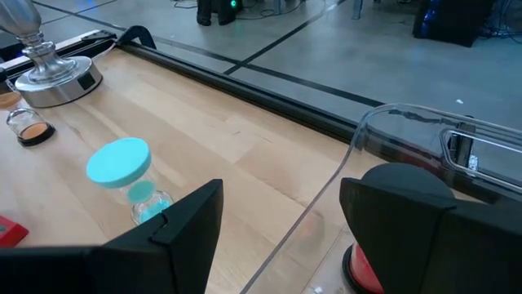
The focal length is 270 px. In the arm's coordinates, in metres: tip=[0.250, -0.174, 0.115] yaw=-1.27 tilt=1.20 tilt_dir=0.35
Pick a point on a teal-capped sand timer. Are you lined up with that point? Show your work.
Teal-capped sand timer: pixel (118, 164)
Spot straight below the gripper: below the picture
Gap right in the picture: about -0.115 m
Gap up in the picture: about 0.061 m
Picture right, in the arm's axes = (cos(yaw), sin(yaw)) = (cos(-1.27), sin(-1.27)) = (0.296, -0.955)
Picture up, in the arm's axes = (-sin(yaw), cos(yaw)) = (0.955, 0.296)
Move = gap right * picture right + gap up * picture up = -0.115 * (0.296, -0.955) + 0.061 * (0.955, 0.296) = (0.024, 0.128) m
New position = tip + move = (0.250, -0.174) + (0.024, 0.128) = (0.274, -0.046) m
Distance to move = sqrt(0.024^2 + 0.128^2) = 0.130 m
Lined up (within 0.02 m)? 0.130 >= 0.02, so no
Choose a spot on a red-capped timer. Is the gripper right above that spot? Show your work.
Red-capped timer: pixel (13, 232)
Spot straight below the gripper: below the picture
Gap right in the picture: about -0.269 m
Gap up in the picture: about 0.067 m
Picture right, in the arm's axes = (cos(yaw), sin(yaw)) = (cos(-1.27), sin(-1.27)) = (0.296, -0.955)
Picture up, in the arm's axes = (-sin(yaw), cos(yaw)) = (0.955, 0.296)
Move = gap right * picture right + gap up * picture up = -0.269 * (0.296, -0.955) + 0.067 * (0.955, 0.296) = (-0.016, 0.277) m
New position = tip + move = (0.250, -0.174) + (-0.016, 0.277) = (0.234, 0.103) m
Distance to move = sqrt((-0.016)^2 + 0.277^2) = 0.277 m
Lined up (within 0.02 m)? 0.277 >= 0.02, so no
